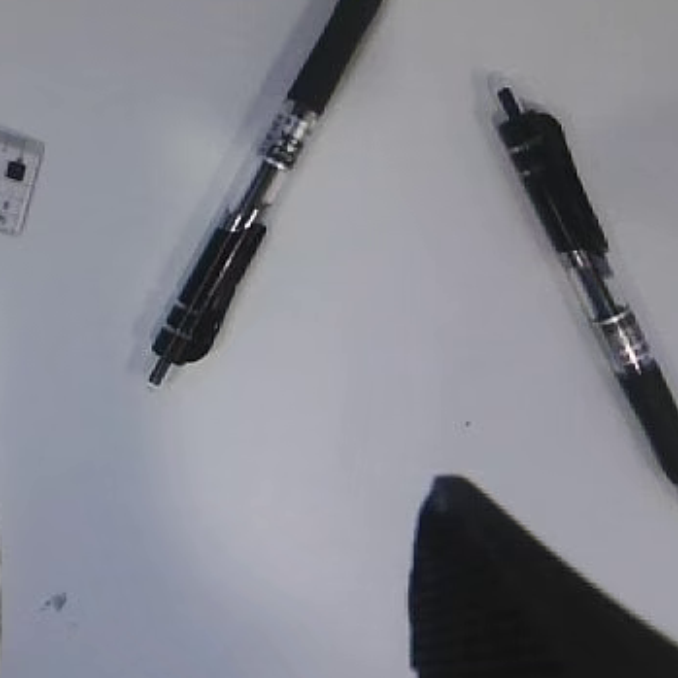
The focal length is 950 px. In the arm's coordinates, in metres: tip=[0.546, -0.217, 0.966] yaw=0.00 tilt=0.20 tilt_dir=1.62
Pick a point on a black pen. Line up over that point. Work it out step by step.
Black pen: pixel (197, 313)
Going straight down, the gripper lands at: (193, 270)
Gap right in the picture ≈ 0.001 m
Gap up in the picture ≈ -0.013 m
Picture right, in the arm's axes = (cos(yaw), sin(yaw)) = (cos(0.00), sin(0.00)) = (1.000, 0.000)
Picture up, in the arm's axes = (-sin(yaw), cos(yaw)) = (0.000, 1.000)
Move = gap right × picture right + gap up × picture up = 0.001 × (1.000, 0.000) + (-0.013) × (0.000, 1.000) = (0.001, -0.013) m
New position = tip + move = (0.546, -0.217) + (0.001, -0.013) = (0.547, -0.230) m
Length of the move = √(0.001² + (-0.013)²) = 0.013 m
Lined up already (within 0.02 m)? 0.013 < 0.02, so yes
